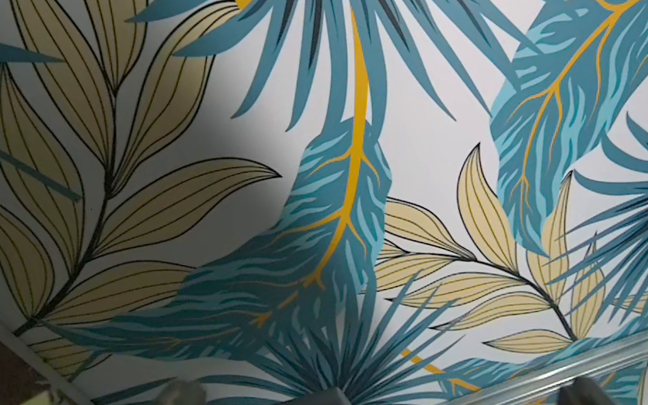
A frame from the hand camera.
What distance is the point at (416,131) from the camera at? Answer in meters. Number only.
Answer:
0.586
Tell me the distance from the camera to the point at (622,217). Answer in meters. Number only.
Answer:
0.759
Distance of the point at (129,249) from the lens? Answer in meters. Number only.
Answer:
0.634
